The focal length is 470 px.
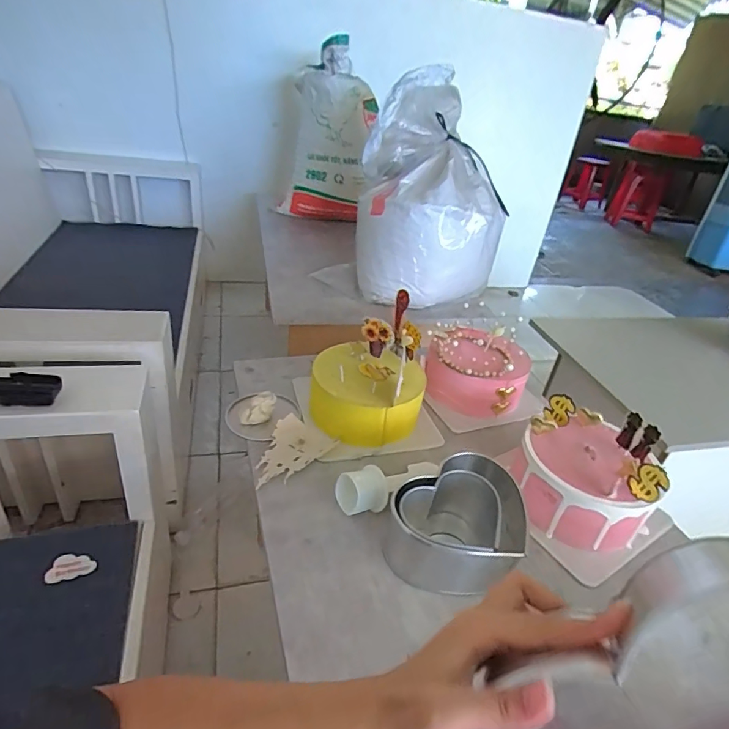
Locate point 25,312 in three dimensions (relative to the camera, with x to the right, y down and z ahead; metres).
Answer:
(-0.589, -0.090, 0.809)

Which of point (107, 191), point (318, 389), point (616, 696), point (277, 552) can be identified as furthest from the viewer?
point (107, 191)

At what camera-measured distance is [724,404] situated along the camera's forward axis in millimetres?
1230

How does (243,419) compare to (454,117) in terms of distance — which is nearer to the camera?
(243,419)

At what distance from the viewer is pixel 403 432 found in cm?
70.9

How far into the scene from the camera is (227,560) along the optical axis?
1039 mm

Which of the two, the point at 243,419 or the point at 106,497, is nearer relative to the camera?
the point at 243,419

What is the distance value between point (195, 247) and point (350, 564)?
5.193ft

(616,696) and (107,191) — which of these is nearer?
(616,696)

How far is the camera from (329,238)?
154.7 cm

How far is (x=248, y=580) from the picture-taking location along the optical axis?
3.306ft

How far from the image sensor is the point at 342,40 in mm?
1514

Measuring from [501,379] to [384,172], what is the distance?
59.7 cm

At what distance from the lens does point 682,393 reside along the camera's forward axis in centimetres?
128.0

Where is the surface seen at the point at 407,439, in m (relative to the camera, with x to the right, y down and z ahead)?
(0.066, 0.116, 0.720)

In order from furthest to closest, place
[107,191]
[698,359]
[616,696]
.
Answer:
[107,191], [698,359], [616,696]

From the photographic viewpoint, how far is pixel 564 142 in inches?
95.29

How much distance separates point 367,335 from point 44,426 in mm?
476

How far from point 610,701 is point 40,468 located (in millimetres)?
1153

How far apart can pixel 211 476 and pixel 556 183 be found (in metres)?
2.284

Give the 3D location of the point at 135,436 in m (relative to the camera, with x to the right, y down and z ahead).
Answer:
(-0.329, 0.103, 0.669)

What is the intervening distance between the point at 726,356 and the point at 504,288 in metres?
1.442

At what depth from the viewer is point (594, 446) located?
642 millimetres
